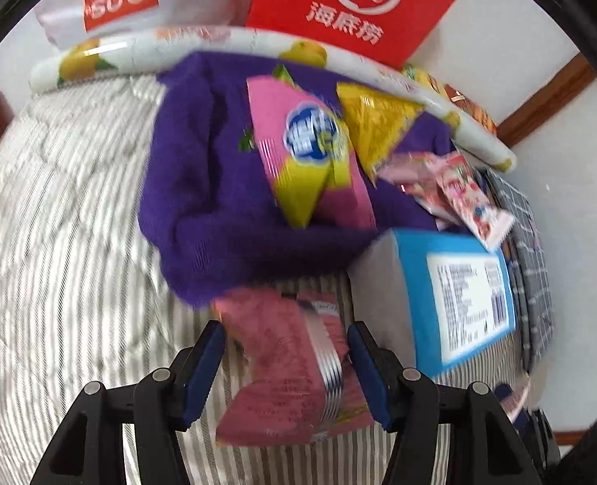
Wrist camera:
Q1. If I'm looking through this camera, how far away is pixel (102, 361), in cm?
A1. approx. 9.9 cm

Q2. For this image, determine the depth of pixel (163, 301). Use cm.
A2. approx. 12.7 cm

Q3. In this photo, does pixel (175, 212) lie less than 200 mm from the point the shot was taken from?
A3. yep

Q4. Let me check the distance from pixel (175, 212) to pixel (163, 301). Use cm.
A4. approx. 5.6 cm

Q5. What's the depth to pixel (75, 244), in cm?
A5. approx. 11.7 cm

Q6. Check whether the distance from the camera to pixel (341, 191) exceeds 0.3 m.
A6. nope

